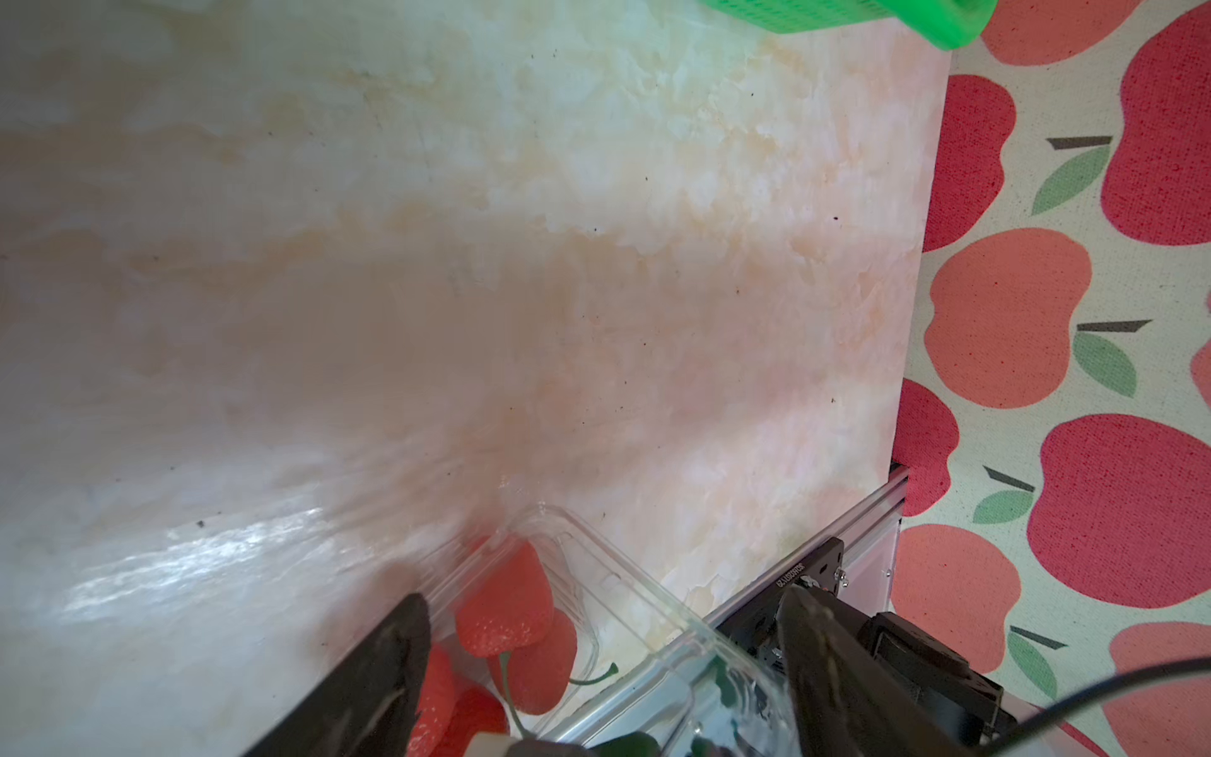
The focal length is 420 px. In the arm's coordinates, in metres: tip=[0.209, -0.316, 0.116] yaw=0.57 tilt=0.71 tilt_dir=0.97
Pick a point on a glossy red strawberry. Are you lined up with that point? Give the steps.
Glossy red strawberry: at (502, 619)
Going straight down, the gripper lands at: (442, 460)
Error right in the picture ≈ 0.010 m
Error up in the picture ≈ -0.059 m
Picture right, in the arm's axes = (cos(yaw), sin(yaw)) = (cos(0.57), sin(0.57)) = (0.842, 0.540)
Picture up, in the arm's axes = (-sin(yaw), cos(yaw)) = (-0.540, 0.842)
Move = error right × picture right + error up × picture up = 0.010 × (0.842, 0.540) + (-0.059) × (-0.540, 0.842) = (0.040, -0.044) m
Target = tip + move = (0.209, -0.316) + (0.040, -0.044) = (0.249, -0.360) m
Length of the move = √(0.040² + (-0.044)²) = 0.059 m
Lined up (within 0.02 m)? 0.059 ≥ 0.02, so no
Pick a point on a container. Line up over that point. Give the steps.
Container: at (960, 29)
Going straight down, the gripper lands at: (442, 460)
Error right in the picture ≈ 0.199 m
Error up in the picture ≈ 0.166 m
Picture right, in the arm's axes = (cos(yaw), sin(yaw)) = (cos(0.57), sin(0.57)) = (0.842, 0.540)
Picture up, in the arm's axes = (-sin(yaw), cos(yaw)) = (-0.540, 0.842)
Move = error right × picture right + error up × picture up = 0.199 × (0.842, 0.540) + 0.166 × (-0.540, 0.842) = (0.078, 0.247) m
Target = tip + move = (0.209, -0.316) + (0.078, 0.247) = (0.287, -0.069) m
Length of the move = √(0.078² + 0.247²) = 0.259 m
Lined up before moving (within 0.02 m)? 0.259 ≥ 0.02, so no
